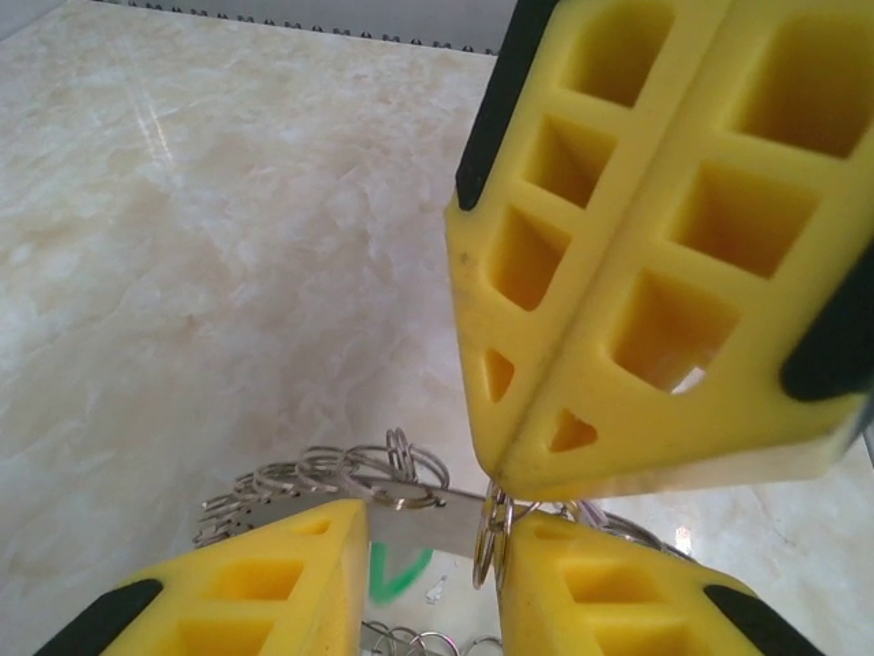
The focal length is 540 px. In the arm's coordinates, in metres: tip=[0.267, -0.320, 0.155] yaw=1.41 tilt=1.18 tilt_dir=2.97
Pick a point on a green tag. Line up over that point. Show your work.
Green tag: at (384, 591)
Spot straight below the gripper: (432, 528)
Error right in the picture ~ -0.014 m
Error up in the picture ~ 0.027 m (measured parallel to the ground, though from here the point appears below the landing spot)
Picture right, in the arm's axes = (cos(yaw), sin(yaw)) = (cos(1.41), sin(1.41)) = (0.160, 0.987)
Picture up, in the arm's axes = (-sin(yaw), cos(yaw)) = (-0.987, 0.160)
Move = error right * picture right + error up * picture up = -0.014 * (0.160, 0.987) + 0.027 * (-0.987, 0.160) = (-0.029, -0.009) m
Target = tip + move = (0.267, -0.320) + (-0.029, -0.009) = (0.238, -0.329) m
Distance to move = sqrt((-0.029)**2 + (-0.009)**2) = 0.030 m
Lined up before moving (within 0.02 m)? 0.030 >= 0.02, so no
